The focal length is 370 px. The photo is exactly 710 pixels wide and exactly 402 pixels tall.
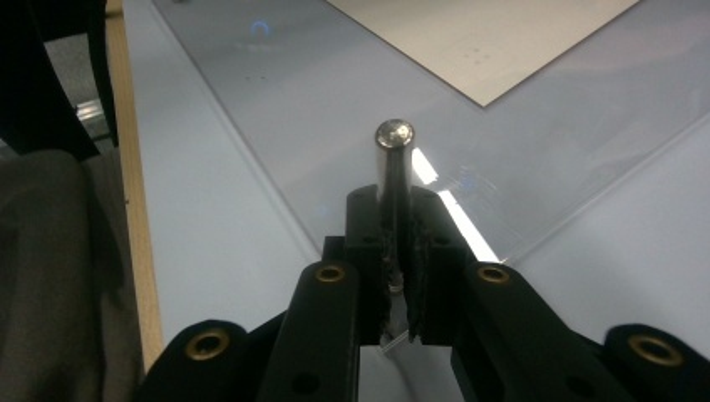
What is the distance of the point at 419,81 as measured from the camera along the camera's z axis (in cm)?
16.4

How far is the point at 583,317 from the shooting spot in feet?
0.343

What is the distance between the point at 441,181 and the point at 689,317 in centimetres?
8.1

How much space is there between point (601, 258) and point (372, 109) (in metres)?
0.101

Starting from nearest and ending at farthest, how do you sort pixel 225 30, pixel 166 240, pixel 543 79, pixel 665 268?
pixel 665 268 < pixel 166 240 < pixel 543 79 < pixel 225 30

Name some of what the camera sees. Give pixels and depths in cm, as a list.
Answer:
- beige card (493, 37): 17.5 cm

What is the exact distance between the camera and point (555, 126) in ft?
0.468

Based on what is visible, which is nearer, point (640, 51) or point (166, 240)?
point (166, 240)

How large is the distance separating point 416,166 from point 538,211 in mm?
45

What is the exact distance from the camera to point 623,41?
0.166 m

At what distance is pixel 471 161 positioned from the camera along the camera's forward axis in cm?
13.7

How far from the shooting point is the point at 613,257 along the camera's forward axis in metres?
0.113

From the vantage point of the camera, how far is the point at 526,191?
128mm

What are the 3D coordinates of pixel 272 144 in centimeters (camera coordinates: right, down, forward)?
(-3.4, -2.3, 15.2)

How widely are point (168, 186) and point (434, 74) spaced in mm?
124

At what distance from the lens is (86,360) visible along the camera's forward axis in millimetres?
151

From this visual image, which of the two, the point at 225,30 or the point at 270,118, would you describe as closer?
the point at 270,118

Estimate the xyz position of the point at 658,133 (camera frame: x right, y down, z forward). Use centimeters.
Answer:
(11.5, -2.5, 13.7)
